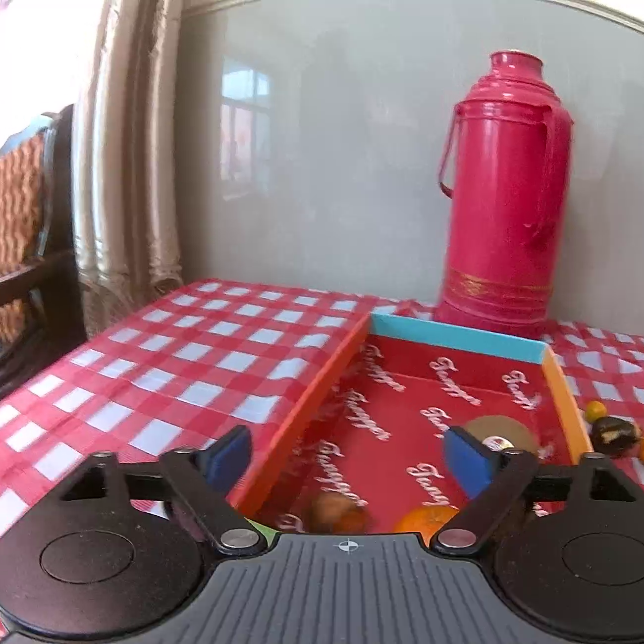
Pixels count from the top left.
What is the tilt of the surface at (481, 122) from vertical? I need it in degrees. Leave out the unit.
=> 1
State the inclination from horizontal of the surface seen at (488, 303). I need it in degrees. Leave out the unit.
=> 83
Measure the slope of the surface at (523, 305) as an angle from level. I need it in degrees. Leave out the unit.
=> 87
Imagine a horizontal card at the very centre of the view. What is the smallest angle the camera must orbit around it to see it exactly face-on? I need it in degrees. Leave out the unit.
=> 67
